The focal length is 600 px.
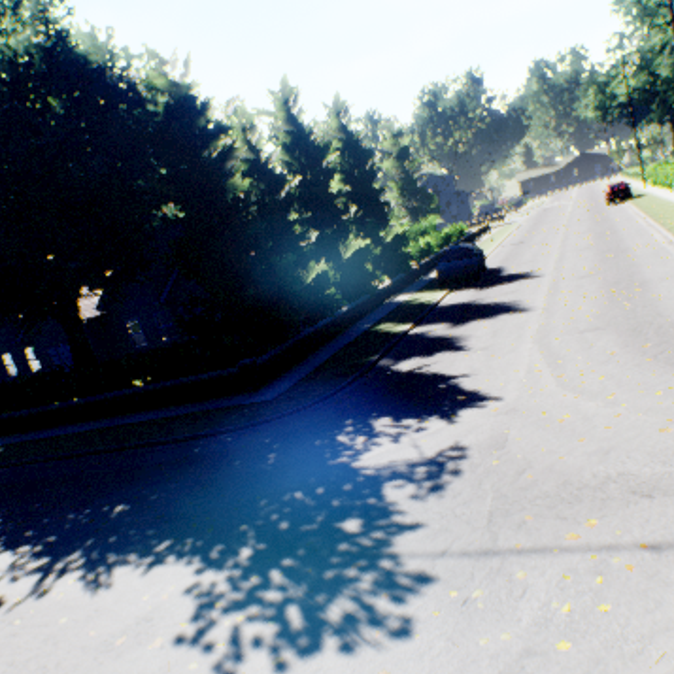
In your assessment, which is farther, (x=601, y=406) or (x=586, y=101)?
(x=586, y=101)

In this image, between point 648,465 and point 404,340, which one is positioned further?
point 404,340

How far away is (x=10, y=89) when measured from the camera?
55.9 ft

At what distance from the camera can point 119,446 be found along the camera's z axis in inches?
609

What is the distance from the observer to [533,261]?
1155 inches

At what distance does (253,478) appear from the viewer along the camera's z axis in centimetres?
1069

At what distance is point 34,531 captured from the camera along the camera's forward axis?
11.2m

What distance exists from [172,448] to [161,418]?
338cm

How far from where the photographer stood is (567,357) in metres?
12.6

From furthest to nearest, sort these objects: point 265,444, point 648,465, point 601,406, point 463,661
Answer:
point 265,444 → point 601,406 → point 648,465 → point 463,661

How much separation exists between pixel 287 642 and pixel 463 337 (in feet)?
41.1

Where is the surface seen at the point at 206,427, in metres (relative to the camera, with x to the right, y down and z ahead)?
(-3.24, 2.26, 14.89)

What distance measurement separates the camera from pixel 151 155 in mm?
23080

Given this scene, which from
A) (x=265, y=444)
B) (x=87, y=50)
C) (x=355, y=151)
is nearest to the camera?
(x=265, y=444)

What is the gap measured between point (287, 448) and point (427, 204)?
69.4 metres

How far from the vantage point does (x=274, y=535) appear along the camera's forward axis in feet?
27.2

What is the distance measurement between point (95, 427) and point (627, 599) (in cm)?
1697

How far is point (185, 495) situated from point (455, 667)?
6.90 m

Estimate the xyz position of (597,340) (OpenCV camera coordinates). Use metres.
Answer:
(5.67, 0.10, 13.24)

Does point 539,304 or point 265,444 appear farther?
point 539,304

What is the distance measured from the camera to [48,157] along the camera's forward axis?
16.3 metres

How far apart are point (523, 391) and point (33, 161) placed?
13955 mm

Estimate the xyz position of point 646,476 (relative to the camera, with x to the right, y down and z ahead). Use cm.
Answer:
(366, 166, 714)
